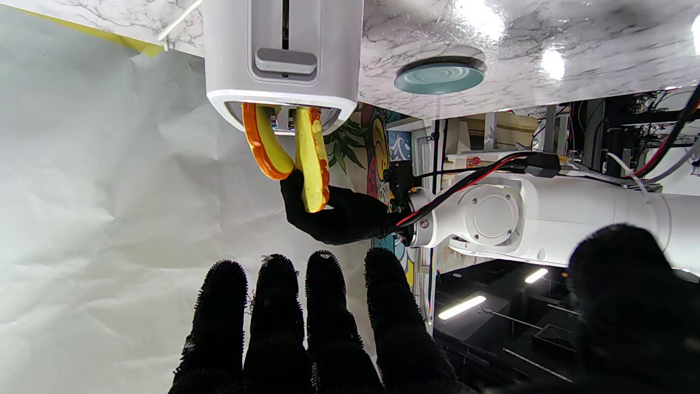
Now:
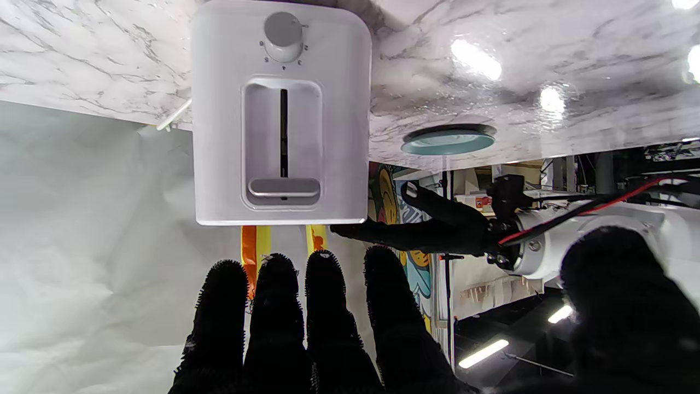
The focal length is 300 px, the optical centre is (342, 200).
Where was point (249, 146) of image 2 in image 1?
[255, 22]
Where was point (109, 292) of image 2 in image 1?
[110, 217]
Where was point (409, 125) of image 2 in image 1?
[403, 55]
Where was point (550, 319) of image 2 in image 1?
[527, 280]
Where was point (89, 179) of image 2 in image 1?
[85, 104]
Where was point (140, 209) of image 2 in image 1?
[137, 140]
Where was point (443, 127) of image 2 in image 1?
[436, 59]
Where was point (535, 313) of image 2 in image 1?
[513, 274]
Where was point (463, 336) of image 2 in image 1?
[443, 292]
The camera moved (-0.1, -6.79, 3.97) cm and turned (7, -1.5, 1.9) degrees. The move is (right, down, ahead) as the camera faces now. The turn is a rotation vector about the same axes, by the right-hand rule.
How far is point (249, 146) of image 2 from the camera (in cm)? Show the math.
In image 1: (255, 22)
Lens distortion: small
Corrected for the turn = (255, 22) rotated by (-7, 1.5, -1.9) degrees = (264, 72)
Shift in y = 72 − 146 = -74 px
Pixels from centre = 72 − 200 = -128 px
Depth = (focal length × move down − pixels from centre × move ahead) / shift = (300 × (-6.79) − (-128) × 3.97) / (-74) = (-2037 − (-508.16)) / (-74) = -1528.84 / (-74) = 20.7 cm
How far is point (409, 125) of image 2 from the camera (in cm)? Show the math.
In image 1: (403, 55)
Lens distortion: small
Corrected for the turn = (403, 55) rotated by (-7, 1.5, -1.9) degrees = (404, 95)
Shift in y = 95 − 125 = -30 px
Pixels from centre = 95 − 200 = -105 px
Depth = (focal length × move down − pixels from centre × move ahead) / shift = (300 × (-6.79) − (-105) × 3.97) / (-30) = (-2037 − (-416.85)) / (-30) = -1620.15 / (-30) = 54.0 cm
